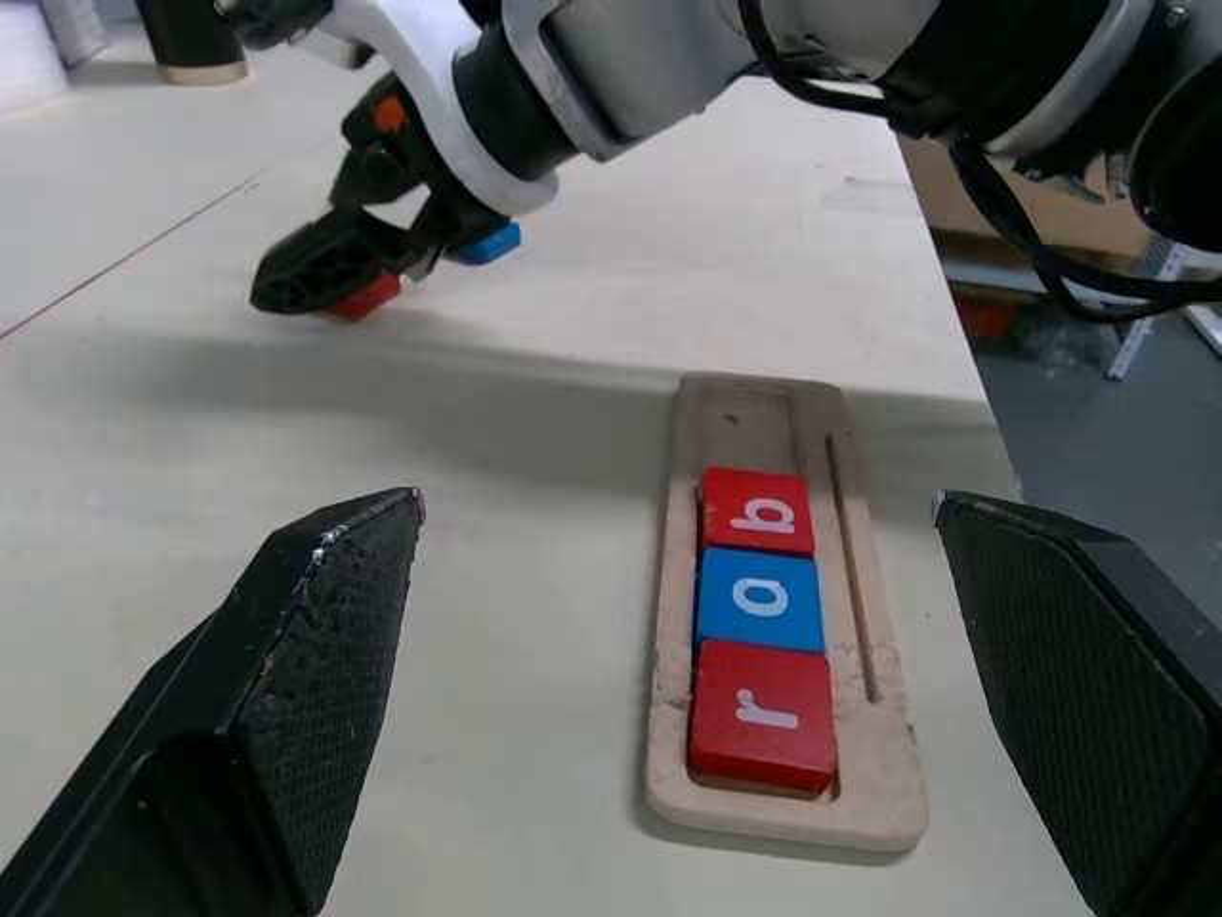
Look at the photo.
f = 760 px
Operator: Width across the blue block at pixel <757, 600>, please.
a. 3 centimeters
b. 7 centimeters
Robot: a
Operator: Width of the long pale wooden tray please.
a. 4 centimeters
b. 2 centimeters
c. 6 centimeters
Robot: c
Operator: Before I do anything, I need to know how wide the red block at pixel <760, 717> is.
a. 7 centimeters
b. 3 centimeters
c. 14 centimeters
Robot: b
Operator: Is the long pale wooden tray farther from the camera than the red block at pixel <760, 717>, or is it the other way around?
a. the long pale wooden tray
b. the red block
Robot: a
Operator: Compute the depth of the blue block at pixel <757, 600> in camera coordinates.
a. 6 centimeters
b. 11 centimeters
c. 35 centimeters
d. 19 centimeters
Robot: d
